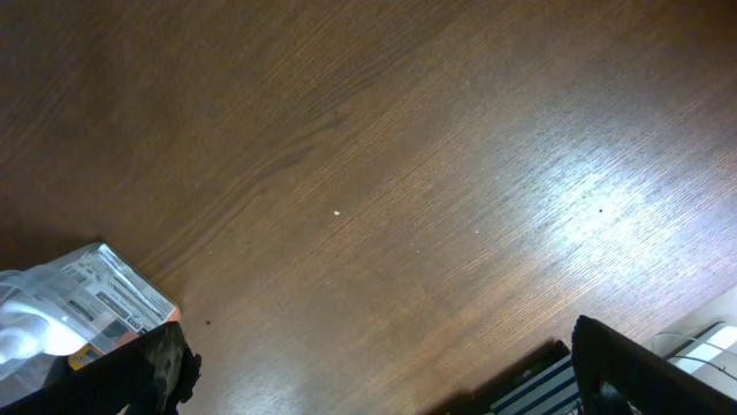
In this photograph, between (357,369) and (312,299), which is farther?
(357,369)

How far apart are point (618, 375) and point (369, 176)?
0.279 metres

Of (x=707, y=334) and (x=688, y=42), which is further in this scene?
(x=707, y=334)

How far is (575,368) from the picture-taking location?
93mm

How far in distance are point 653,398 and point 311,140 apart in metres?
0.300

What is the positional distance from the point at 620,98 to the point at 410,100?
18.3 cm

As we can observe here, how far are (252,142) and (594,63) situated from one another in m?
0.304

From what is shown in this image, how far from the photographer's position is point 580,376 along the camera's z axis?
0.089 m

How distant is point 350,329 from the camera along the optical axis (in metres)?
0.390

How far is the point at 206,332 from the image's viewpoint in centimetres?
39.2

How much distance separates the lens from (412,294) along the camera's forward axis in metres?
0.378

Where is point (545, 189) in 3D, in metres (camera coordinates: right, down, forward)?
(0.168, -0.015, 0.347)

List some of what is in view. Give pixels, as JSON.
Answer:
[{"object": "crinkled clear packet", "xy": [69, 311]}]

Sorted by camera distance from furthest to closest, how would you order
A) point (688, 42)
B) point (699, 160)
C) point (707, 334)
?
point (707, 334) > point (699, 160) > point (688, 42)

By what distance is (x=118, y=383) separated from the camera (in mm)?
69

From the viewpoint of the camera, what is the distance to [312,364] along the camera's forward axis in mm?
403

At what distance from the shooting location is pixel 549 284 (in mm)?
375

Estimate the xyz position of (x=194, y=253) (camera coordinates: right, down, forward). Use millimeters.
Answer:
(-168, 46, 366)
